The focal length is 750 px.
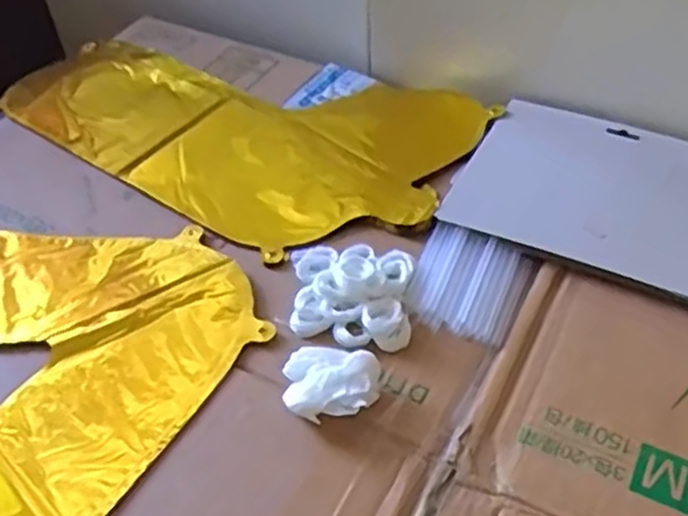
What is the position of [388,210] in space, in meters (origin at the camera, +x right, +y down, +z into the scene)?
(0.033, -0.035, 0.553)

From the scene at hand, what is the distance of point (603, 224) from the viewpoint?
527mm

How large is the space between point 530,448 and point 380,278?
143 millimetres

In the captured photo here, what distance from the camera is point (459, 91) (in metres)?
0.674

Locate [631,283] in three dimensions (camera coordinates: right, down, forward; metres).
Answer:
(0.195, 0.017, 0.502)

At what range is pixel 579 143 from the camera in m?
0.596

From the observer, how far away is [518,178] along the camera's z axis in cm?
56.6

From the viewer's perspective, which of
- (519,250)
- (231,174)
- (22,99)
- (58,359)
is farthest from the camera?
(22,99)

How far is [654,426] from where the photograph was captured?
0.431m

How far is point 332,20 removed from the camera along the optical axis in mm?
1485

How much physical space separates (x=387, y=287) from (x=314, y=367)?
0.082 meters

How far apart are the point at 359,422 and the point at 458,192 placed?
0.206 metres

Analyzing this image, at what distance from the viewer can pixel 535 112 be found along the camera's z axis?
629mm

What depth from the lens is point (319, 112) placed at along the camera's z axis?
665mm

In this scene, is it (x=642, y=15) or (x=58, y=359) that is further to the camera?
(x=642, y=15)

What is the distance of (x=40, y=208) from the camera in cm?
57.9

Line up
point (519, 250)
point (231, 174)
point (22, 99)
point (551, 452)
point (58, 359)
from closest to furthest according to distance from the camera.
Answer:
point (551, 452)
point (58, 359)
point (519, 250)
point (231, 174)
point (22, 99)

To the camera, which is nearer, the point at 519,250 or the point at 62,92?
the point at 519,250

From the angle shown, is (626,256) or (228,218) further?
(228,218)

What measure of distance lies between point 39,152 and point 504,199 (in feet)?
1.227

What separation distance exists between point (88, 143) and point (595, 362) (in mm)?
438

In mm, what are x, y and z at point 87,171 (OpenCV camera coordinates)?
(-201, -67, 602)

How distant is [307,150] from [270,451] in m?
0.273
